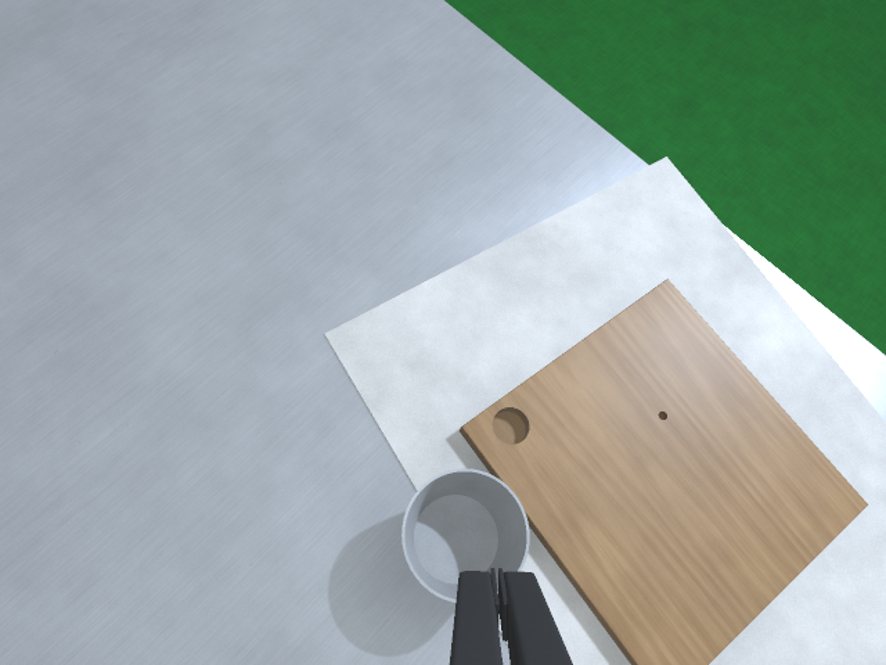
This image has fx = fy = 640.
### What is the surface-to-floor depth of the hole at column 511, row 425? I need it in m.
0.01 meters

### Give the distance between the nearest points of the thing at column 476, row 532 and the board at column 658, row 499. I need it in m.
0.01 meters

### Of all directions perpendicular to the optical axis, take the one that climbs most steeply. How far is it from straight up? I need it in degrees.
68 degrees

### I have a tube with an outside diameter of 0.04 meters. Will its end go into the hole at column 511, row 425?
no

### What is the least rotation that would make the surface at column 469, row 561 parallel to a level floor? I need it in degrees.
0 degrees

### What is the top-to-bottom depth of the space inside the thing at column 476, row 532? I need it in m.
0.04 meters

